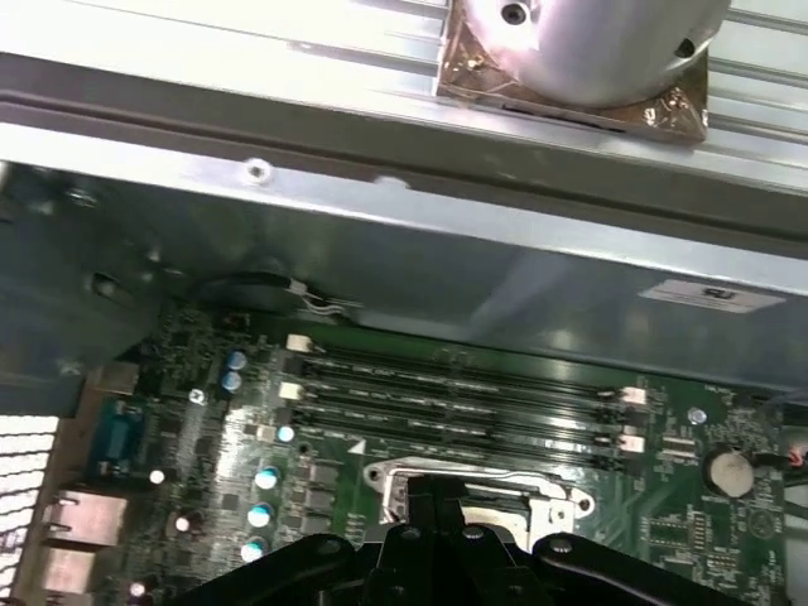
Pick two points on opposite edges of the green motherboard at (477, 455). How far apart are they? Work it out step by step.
Physical size: about 29.2 cm
Opposite edges: (92, 455), (754, 455)
Apparent size = 754 - 92 = 662 px
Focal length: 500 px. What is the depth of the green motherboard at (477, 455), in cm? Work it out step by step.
Depth = focal length * physical size / apparent size = 500 * 29.2 / 662 = 22.1 cm
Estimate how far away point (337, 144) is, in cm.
8.5
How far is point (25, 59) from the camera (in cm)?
8.5
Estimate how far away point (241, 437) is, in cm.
21.7
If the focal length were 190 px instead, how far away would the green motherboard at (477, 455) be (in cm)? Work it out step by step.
Depth = focal length * physical size / apparent size = 190 * 29.2 / 662 = 8.4 cm
